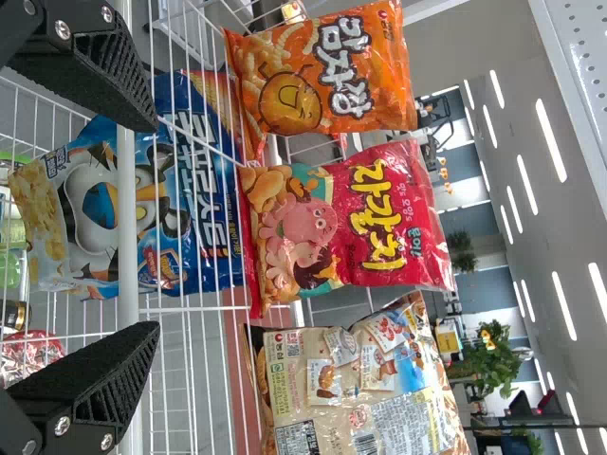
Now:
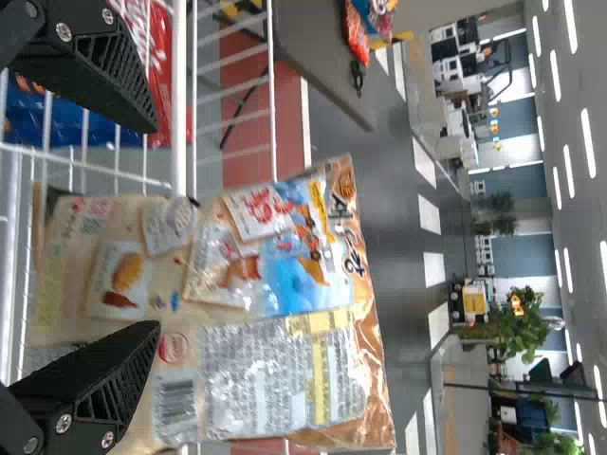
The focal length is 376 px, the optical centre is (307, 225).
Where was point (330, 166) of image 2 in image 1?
[410, 297]
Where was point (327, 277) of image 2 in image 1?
[426, 366]
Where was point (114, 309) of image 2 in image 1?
[324, 399]
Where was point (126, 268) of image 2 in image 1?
[326, 375]
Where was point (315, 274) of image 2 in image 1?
[421, 366]
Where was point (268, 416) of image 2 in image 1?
[412, 450]
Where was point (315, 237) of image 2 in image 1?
[416, 344]
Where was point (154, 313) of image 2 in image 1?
[346, 399]
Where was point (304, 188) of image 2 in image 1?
[403, 314]
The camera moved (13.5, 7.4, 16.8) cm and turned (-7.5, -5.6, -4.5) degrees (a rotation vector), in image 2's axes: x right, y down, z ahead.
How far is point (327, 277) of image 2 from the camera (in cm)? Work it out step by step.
In image 1: (426, 366)
Lens distortion: small
With the camera's turn undone = (426, 366) rotated by (7.5, 5.6, 4.5) degrees = (452, 326)
Shift in x = 452 - 327 = 125 px
Pixels from centre = 452 - 307 = 145 px
Depth = (focal length * move right - pixels from centre * move ahead) / shift = (376 * 13.5 - 145 * 16.8) / 125 = (5076 - 2436) / 125 = 2640 / 125 = 21.1 cm
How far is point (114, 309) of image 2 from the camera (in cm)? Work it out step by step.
In image 1: (324, 399)
Lens distortion: small
With the camera's turn undone = (324, 399) rotated by (7.5, 5.6, 4.5) degrees = (348, 346)
Shift in x = 348 - 114 = 234 px
Pixels from centre = 348 - 307 = 41 px
Depth = (focal length * move right - pixels from centre * move ahead) / shift = (376 * 13.5 - 41 * 16.8) / 234 = (5076 - 688.8) / 234 = 4387.2 / 234 = 18.7 cm
